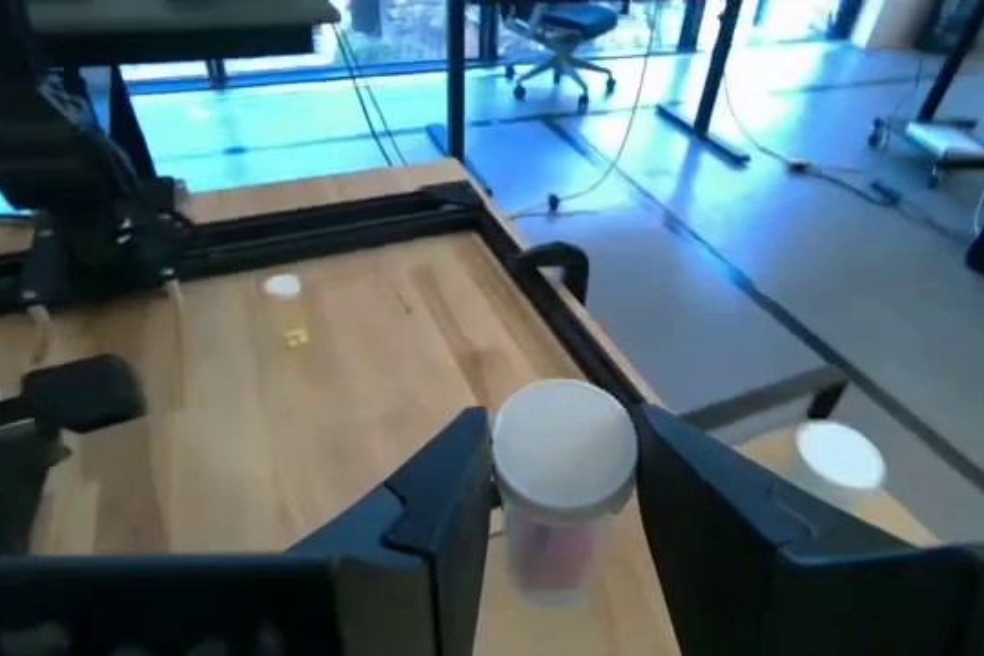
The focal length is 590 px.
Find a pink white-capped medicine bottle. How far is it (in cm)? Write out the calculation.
Position in the image: (556, 478)
Edges: (502, 499), (635, 478)
Apparent size = √((635 - 502)² + (499 - 478)²) = 135 px
Real size ≈ 2.2 cm
Depth = focal length × real size / apparent size = 590 × 2.2 / 135 = 9.6 cm
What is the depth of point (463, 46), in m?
2.348
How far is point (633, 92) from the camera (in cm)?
359.4
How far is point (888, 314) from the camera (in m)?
2.053
